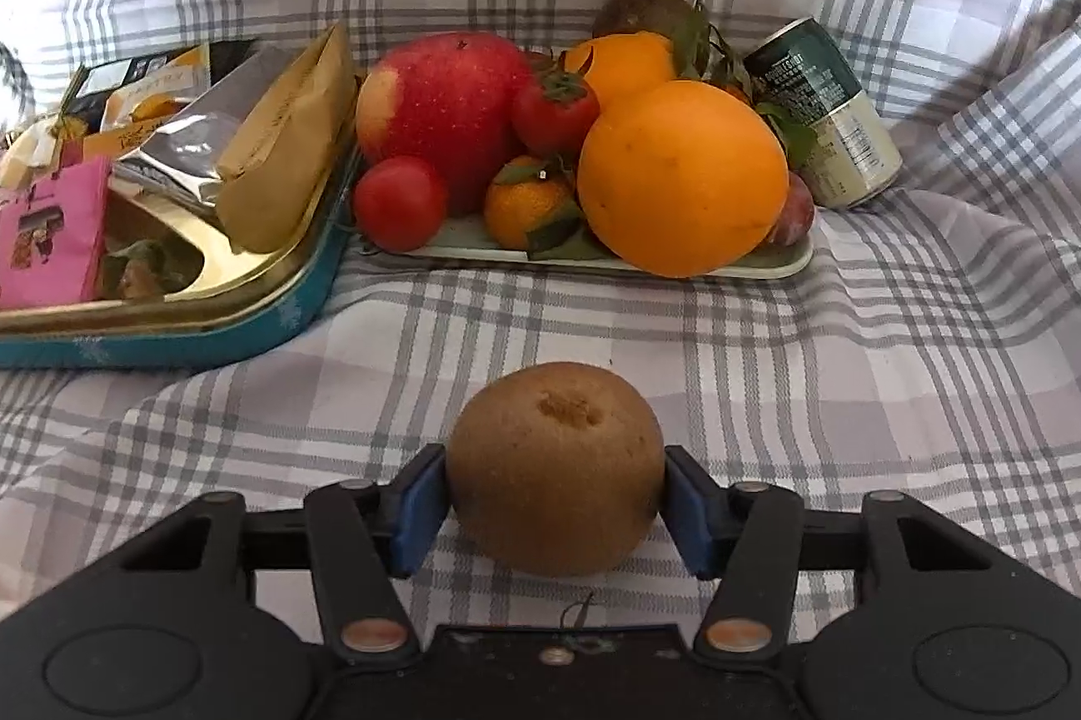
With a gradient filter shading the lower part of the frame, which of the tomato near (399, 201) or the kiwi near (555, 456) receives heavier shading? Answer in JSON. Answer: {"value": "the kiwi"}
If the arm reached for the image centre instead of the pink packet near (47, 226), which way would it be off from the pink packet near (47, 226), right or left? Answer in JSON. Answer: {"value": "right"}
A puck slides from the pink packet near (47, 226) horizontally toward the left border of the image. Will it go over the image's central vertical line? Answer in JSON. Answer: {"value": "no"}
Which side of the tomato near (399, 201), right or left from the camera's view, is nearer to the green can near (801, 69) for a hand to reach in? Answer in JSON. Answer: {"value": "right"}
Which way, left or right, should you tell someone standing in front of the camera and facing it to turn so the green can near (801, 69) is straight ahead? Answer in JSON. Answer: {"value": "left"}
